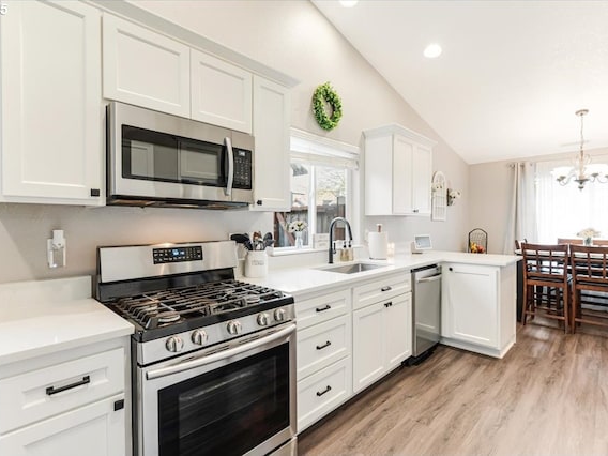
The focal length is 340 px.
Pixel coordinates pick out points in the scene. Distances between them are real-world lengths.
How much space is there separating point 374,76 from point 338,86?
74cm

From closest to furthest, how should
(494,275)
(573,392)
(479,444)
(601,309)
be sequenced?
1. (479,444)
2. (573,392)
3. (494,275)
4. (601,309)

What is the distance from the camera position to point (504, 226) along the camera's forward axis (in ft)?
19.5

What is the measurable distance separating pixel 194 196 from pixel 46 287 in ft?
2.59

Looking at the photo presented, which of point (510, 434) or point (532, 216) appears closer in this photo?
point (510, 434)

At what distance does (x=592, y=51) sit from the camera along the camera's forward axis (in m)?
3.33

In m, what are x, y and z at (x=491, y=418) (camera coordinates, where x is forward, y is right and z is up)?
(2.26, 1.25, -1.26)

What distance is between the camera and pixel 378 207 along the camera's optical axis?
3.55 metres

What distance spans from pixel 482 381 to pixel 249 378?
7.05ft

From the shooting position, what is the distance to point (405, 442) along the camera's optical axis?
2006mm

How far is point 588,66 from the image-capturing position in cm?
351

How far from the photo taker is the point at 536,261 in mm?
4149

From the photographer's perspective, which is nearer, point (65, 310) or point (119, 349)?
point (119, 349)

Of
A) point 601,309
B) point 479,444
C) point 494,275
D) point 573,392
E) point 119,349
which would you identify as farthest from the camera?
point 601,309

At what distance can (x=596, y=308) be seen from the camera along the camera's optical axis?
4952 mm

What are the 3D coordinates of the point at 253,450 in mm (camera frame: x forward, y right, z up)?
(1576, -237, -1035)

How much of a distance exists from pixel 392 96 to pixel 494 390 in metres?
3.24

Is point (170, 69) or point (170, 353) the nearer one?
point (170, 353)

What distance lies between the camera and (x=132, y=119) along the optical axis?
4.98 feet

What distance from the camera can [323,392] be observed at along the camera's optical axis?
2085mm

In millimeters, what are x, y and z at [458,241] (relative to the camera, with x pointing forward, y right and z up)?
(5831, 2649, -229)

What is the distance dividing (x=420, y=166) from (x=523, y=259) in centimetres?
174

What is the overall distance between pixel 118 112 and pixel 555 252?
15.3ft
